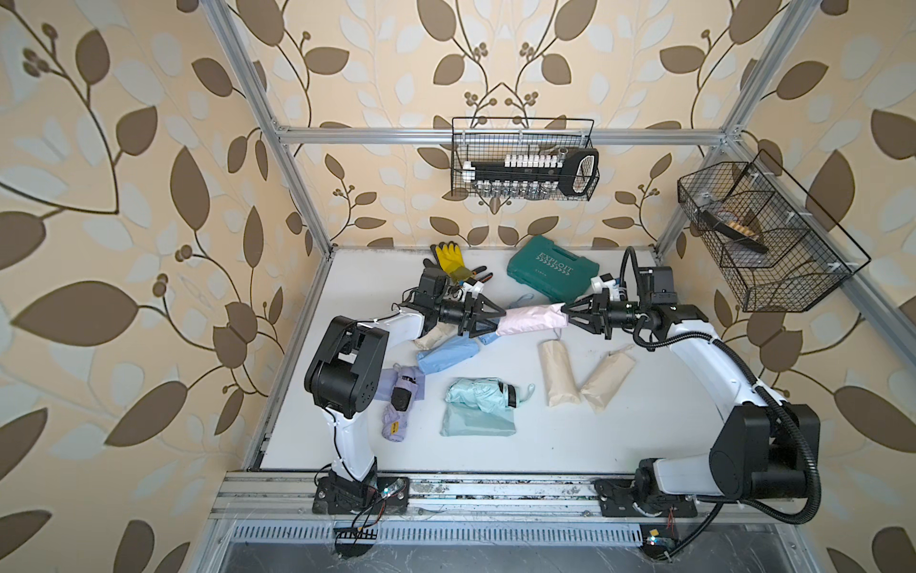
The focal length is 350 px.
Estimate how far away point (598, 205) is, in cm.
113.1
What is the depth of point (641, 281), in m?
0.695
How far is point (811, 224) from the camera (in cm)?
69.9
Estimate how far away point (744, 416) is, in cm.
42.2
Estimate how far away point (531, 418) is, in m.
0.890
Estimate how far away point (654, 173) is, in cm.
103.7
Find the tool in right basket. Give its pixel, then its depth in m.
(733, 230), 0.754 m
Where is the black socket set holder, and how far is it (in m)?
(572, 171), 0.853 m
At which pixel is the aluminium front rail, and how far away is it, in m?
(234, 495), 0.768 m
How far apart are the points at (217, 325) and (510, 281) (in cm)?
77.5
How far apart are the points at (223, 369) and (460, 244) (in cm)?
76.5
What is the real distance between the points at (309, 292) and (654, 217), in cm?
117.9
